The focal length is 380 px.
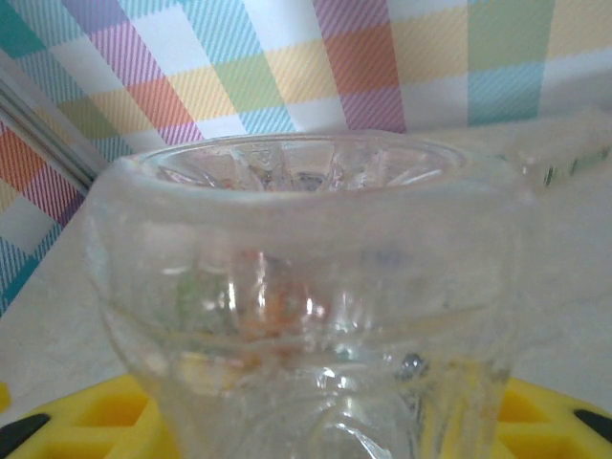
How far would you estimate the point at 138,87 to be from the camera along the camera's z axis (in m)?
0.618

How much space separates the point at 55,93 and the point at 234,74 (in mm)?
355

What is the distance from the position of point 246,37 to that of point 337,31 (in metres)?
0.126

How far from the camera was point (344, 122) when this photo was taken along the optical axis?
589mm

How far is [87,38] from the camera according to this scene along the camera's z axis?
1.852ft

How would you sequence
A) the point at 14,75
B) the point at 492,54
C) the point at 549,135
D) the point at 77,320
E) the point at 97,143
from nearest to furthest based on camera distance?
the point at 549,135, the point at 492,54, the point at 77,320, the point at 14,75, the point at 97,143

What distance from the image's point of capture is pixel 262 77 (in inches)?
21.91

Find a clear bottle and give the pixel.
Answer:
[306, 287]

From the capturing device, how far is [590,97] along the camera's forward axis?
1.572 feet

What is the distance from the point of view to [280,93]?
0.571 m

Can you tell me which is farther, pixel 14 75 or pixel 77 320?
pixel 14 75

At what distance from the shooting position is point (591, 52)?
1.439ft

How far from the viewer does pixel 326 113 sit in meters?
0.582

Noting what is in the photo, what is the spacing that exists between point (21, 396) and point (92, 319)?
0.407 ft

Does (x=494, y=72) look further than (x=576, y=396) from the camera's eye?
Yes

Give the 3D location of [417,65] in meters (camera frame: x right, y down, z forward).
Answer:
(0.153, -0.219, 0.494)

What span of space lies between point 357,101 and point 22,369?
0.618 metres

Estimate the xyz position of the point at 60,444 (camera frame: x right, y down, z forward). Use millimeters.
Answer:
(-36, 32, 55)
